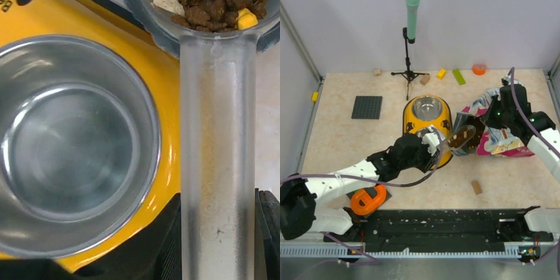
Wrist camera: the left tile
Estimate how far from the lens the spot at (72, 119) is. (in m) 0.285
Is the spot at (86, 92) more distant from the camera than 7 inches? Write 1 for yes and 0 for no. 1
